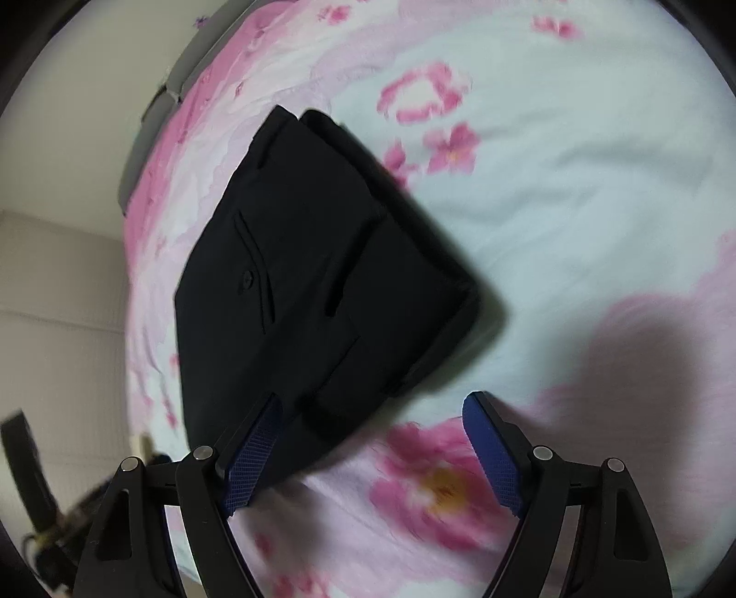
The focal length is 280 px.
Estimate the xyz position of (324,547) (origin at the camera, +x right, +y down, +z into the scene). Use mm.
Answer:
(-31, 157, 146)

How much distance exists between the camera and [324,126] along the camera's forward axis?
0.18 metres

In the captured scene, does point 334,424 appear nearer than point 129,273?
Yes

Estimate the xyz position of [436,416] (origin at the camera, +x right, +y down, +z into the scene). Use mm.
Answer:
(31, 45, 122)

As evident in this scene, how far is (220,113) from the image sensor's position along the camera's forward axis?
44.4cm

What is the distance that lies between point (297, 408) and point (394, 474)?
65 mm

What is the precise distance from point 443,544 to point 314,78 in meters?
0.41

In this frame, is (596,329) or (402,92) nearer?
(596,329)

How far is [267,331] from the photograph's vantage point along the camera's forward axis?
181mm

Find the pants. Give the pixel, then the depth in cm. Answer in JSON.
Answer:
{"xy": [299, 276], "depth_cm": 16.7}

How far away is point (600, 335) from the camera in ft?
0.27

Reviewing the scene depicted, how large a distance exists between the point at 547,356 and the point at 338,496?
13.6cm

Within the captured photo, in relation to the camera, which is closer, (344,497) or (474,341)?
(474,341)

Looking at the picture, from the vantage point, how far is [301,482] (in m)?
0.17

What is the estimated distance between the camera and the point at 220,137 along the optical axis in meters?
0.37

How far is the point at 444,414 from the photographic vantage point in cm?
12.0

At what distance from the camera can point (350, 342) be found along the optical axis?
135mm

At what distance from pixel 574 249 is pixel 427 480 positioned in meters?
0.12
